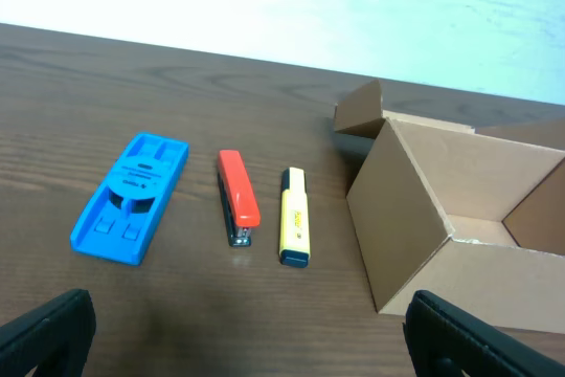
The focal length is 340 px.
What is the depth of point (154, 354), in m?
0.21
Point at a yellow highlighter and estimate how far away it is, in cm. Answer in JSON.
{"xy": [294, 230], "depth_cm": 29.6}
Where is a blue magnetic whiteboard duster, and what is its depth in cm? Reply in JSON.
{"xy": [117, 221], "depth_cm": 27.1}
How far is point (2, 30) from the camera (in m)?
0.49
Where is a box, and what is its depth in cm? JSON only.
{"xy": [465, 194], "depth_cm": 33.5}
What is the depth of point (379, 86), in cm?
32.3
